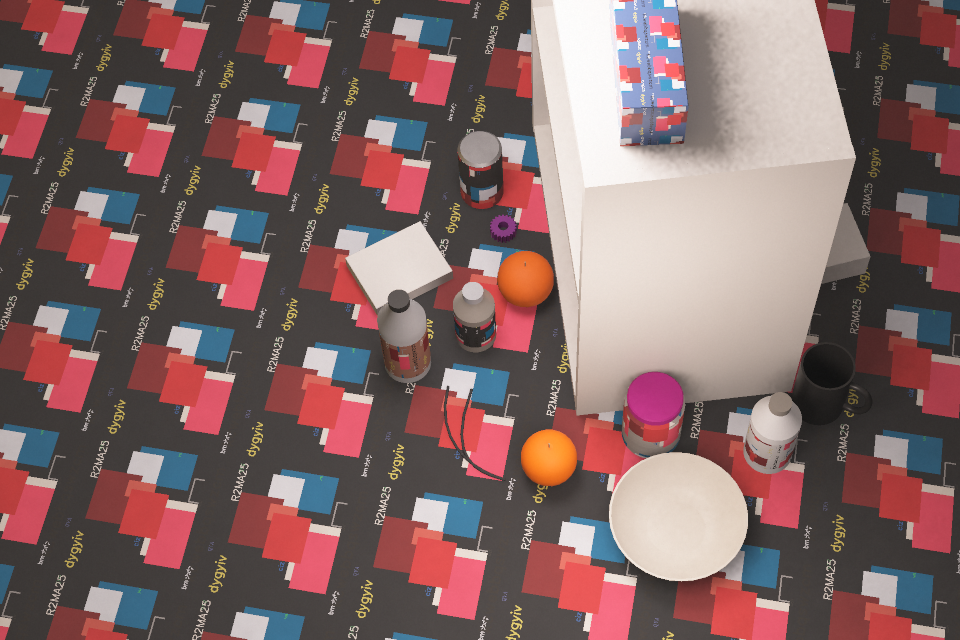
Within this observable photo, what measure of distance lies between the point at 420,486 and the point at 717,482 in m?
0.415

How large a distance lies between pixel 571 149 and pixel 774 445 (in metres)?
0.486

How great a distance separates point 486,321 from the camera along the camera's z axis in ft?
8.121

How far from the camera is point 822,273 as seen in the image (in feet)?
7.235

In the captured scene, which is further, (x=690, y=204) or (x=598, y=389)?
(x=598, y=389)

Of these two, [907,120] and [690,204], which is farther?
[907,120]

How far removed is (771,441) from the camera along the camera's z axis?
234.5 cm

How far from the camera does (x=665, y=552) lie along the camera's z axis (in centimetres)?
238.1

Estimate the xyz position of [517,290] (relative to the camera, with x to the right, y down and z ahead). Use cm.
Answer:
(5.5, -4.3, 252.2)

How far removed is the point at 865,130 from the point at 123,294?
3.846 feet

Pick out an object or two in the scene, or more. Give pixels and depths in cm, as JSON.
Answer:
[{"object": "box", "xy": [648, 72], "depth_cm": 195.4}]

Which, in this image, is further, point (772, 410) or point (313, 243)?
point (313, 243)

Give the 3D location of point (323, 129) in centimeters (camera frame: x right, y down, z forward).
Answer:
(-24.8, -30.2, 274.7)

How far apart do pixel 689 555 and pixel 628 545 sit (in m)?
0.087

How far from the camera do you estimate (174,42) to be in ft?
9.322

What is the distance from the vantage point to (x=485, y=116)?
2749 millimetres

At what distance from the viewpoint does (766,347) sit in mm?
2369

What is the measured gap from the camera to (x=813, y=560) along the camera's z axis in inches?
93.41
